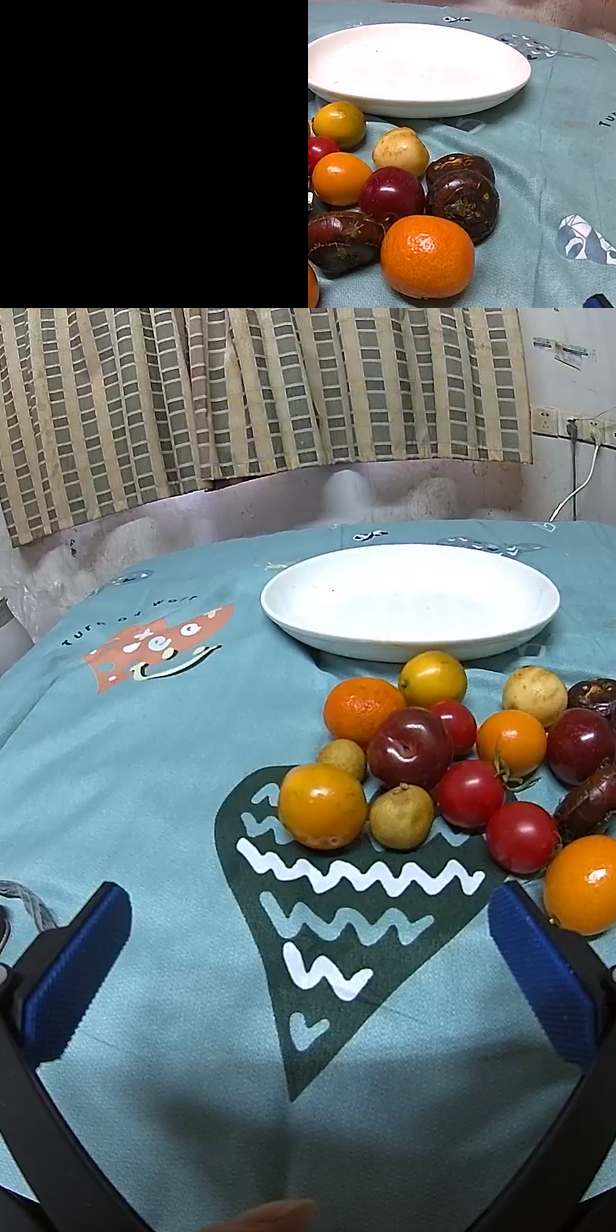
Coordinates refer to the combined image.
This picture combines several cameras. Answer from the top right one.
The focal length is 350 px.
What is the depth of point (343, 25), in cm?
48.7
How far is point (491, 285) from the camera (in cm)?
18.0
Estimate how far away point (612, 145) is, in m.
0.28
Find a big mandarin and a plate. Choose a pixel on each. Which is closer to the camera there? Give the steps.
Big mandarin: pixel (427, 256), depth ≈ 15.3 cm
Plate: pixel (412, 72), depth ≈ 38.2 cm
Depths: 15.3 < 38.2
Closer to the camera: big mandarin
